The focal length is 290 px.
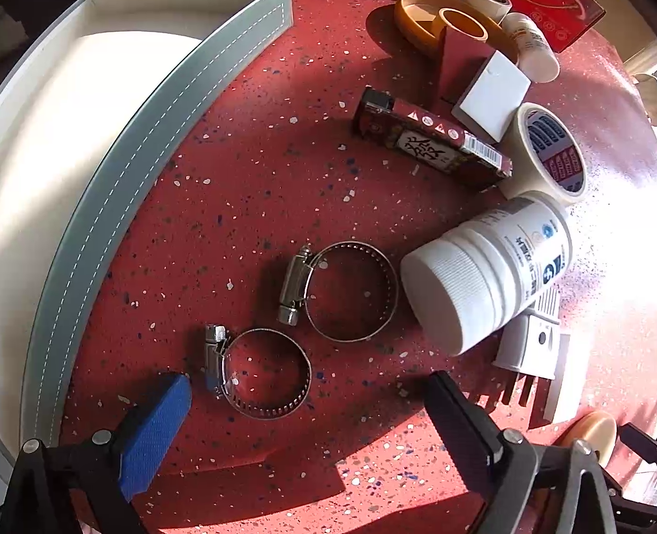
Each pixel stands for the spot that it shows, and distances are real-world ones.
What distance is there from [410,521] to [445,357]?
0.10 m

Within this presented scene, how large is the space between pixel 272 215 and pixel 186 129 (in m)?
0.06

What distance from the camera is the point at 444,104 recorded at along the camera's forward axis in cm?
12.1

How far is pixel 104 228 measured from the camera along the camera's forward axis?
9.1 cm

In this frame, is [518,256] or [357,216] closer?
[518,256]

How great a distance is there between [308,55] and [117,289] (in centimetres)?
16.3

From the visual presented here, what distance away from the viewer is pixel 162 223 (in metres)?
0.12

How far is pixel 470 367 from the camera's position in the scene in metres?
0.12

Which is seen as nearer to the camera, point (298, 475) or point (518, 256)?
point (518, 256)

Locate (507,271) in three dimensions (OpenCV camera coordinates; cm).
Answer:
(6.0, 0.0, 8.4)

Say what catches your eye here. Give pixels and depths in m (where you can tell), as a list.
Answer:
- red lighter box (432, 142): 0.107 m
- tape roll (550, 156)
- white bottle (484, 274): 0.084 m
- white plug (531, 345)
- grey tray (101, 185): 0.080 m

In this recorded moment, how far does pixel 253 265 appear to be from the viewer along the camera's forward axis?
12.0 cm

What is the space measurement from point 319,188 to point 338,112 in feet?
0.15

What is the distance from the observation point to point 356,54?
13.8cm

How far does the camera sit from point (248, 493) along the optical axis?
106 millimetres

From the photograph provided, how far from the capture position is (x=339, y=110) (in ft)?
0.43

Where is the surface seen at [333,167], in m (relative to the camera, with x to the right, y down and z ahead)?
(0.003, -0.045, 0.128)
